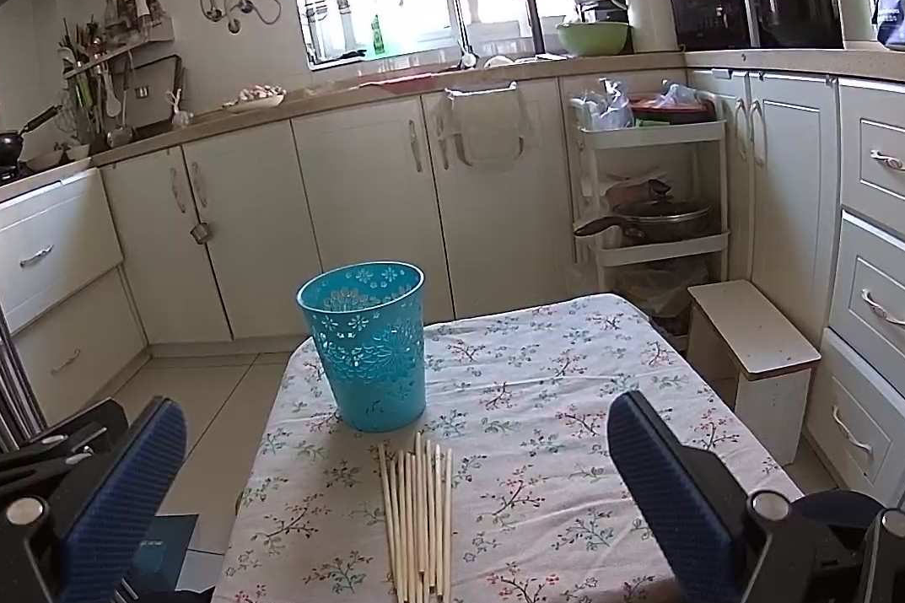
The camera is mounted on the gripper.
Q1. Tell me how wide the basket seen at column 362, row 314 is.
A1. 4.3 inches

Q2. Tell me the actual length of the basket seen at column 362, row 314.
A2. 7.6 inches

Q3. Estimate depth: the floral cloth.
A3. 13.0 inches

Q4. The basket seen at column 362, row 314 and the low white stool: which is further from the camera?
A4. the low white stool

